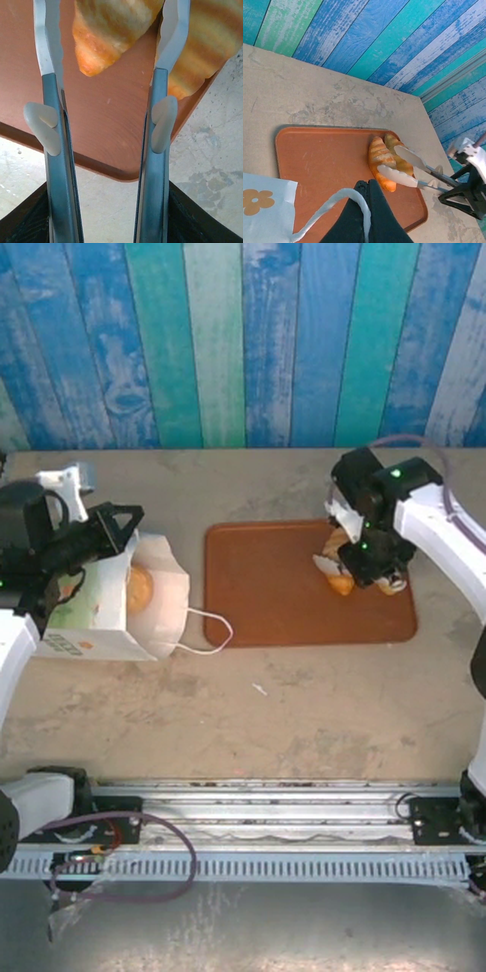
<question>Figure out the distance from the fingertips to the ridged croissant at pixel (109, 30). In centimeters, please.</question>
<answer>11.7 centimetres</answer>
